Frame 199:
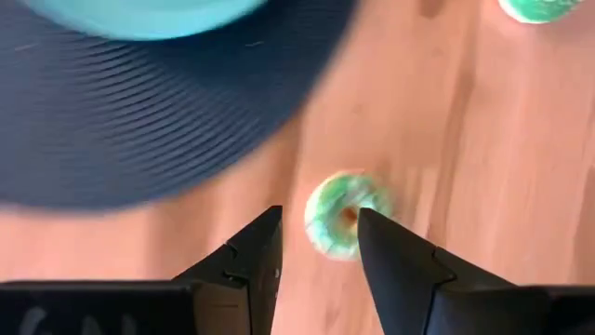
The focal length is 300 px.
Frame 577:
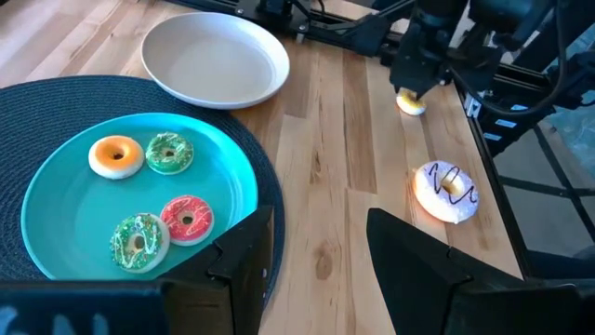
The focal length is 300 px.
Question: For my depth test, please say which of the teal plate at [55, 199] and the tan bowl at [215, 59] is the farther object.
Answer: the tan bowl

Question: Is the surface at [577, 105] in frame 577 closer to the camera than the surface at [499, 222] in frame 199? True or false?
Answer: false

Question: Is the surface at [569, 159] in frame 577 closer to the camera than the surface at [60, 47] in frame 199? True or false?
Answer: false

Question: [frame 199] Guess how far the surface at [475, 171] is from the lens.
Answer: 19.4 cm

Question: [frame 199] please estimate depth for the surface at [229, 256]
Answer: 6.7 cm

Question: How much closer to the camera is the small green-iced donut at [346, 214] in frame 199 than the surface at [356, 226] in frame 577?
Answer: 16.0 cm

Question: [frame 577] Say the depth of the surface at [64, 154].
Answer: 29.0 cm

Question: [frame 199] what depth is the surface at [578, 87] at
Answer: 19.4 cm

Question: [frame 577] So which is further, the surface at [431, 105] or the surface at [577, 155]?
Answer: the surface at [577, 155]

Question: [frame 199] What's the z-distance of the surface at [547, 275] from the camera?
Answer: 19.4 cm

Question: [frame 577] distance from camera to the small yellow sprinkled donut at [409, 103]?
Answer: 49.2 cm

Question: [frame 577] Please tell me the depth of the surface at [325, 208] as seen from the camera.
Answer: 35.6 cm

